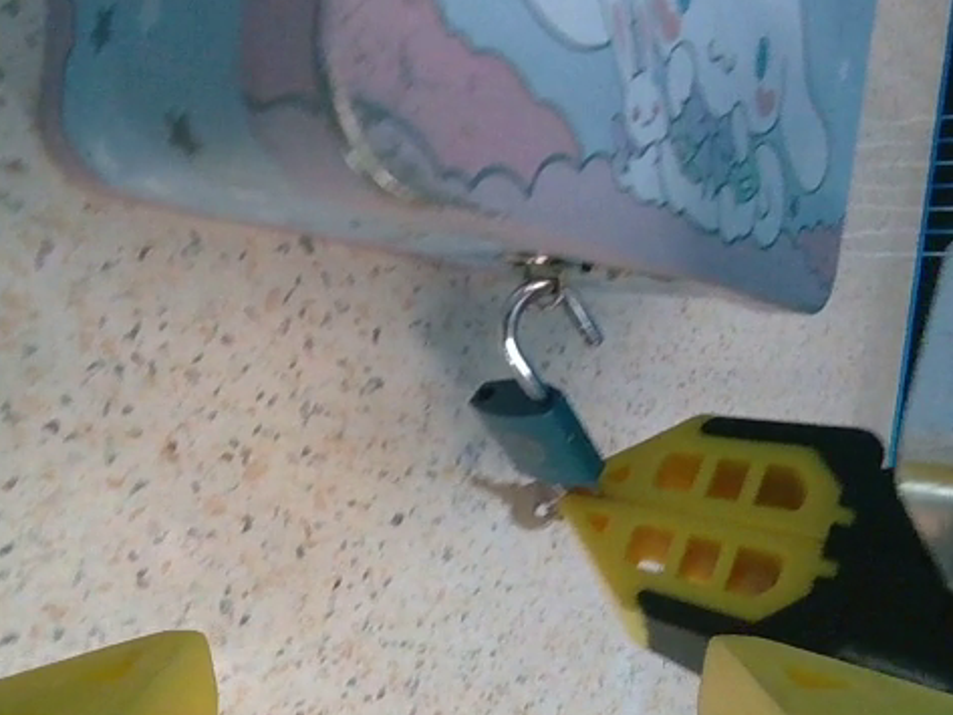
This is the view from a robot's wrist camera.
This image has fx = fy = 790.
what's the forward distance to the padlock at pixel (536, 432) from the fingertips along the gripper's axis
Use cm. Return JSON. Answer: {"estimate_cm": 8.2}
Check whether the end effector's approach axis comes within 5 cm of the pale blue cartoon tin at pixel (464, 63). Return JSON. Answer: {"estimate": false}
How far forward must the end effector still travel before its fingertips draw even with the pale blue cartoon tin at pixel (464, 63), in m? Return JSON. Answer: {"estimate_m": 0.030}
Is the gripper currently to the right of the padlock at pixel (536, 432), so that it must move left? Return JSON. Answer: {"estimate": false}
